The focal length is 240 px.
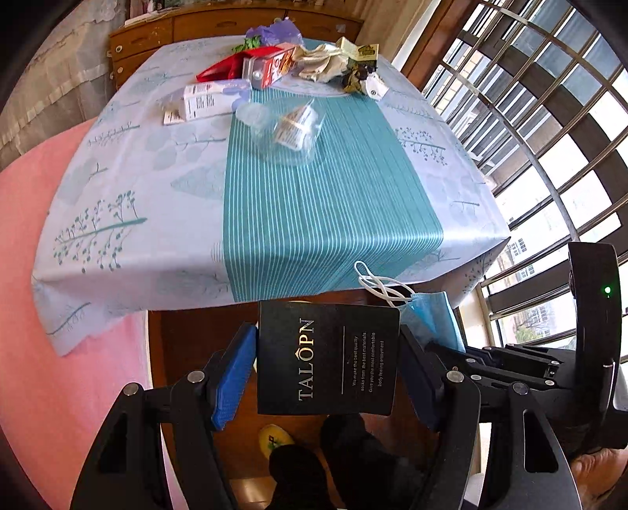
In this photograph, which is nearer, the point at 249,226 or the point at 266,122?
the point at 249,226

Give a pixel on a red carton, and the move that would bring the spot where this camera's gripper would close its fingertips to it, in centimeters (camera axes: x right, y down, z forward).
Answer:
[266,68], offset (-7.9, -31.0, 10.7)

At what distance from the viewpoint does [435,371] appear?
0.254ft

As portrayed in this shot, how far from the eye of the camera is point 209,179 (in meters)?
0.196

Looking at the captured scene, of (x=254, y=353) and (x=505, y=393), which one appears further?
(x=254, y=353)

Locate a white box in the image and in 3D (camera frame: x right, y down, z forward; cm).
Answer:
[208,100], at (-13.8, -20.1, 20.9)

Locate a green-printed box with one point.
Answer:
(359,52)

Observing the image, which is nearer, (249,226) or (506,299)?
(249,226)

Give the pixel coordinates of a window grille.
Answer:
(550, 117)

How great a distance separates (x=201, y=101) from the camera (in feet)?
0.676

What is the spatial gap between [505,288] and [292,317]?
0.759 metres

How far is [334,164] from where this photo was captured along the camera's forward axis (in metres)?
0.243

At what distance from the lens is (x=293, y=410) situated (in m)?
0.098

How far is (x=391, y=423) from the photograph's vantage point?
2.495 ft

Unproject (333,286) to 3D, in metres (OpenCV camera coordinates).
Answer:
(0.011, 0.021, 0.303)

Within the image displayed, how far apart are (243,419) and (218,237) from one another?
71.9cm

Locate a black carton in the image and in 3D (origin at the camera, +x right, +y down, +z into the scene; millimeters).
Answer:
[328, 359], at (2, 41, 104)

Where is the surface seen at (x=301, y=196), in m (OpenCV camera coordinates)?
(-0.021, -0.067, 0.214)

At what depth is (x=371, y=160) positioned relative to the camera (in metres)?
0.262

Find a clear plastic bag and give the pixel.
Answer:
(292,129)

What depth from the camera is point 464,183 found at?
1.014 feet

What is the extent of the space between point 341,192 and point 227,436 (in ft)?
2.642

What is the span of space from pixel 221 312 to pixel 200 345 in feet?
0.445
